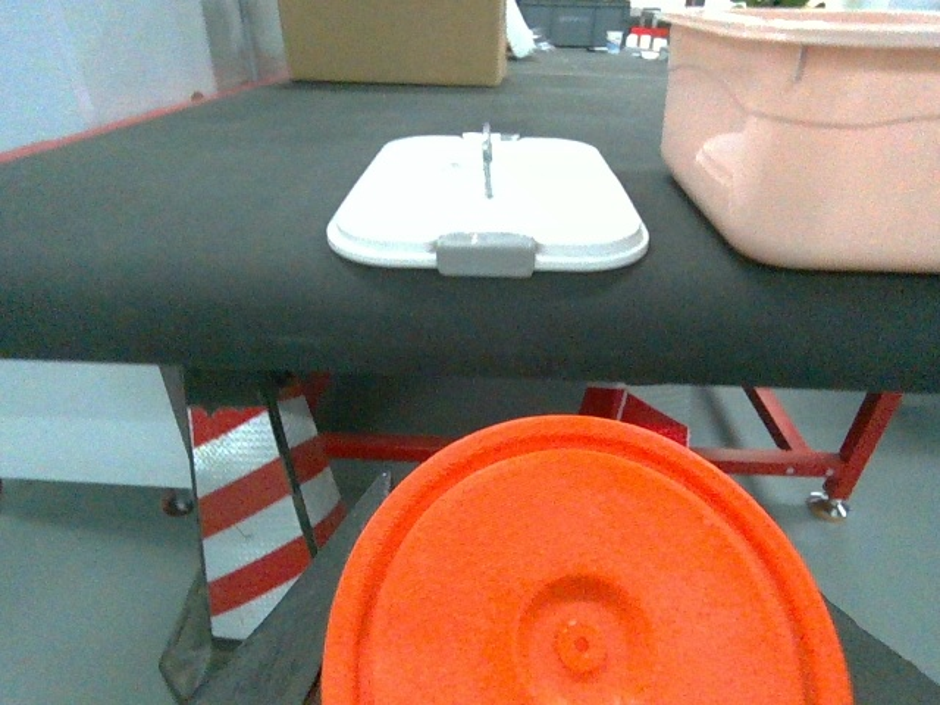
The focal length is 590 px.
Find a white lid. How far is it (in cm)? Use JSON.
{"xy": [560, 199], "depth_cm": 48.5}
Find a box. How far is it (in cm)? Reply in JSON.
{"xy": [801, 124], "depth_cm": 33.7}
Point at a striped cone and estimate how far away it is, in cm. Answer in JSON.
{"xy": [256, 513], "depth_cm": 81.3}
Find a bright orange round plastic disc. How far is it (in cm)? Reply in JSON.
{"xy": [566, 558], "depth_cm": 6.4}
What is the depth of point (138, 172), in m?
0.620
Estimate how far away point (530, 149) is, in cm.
63.4
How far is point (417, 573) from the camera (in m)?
0.064
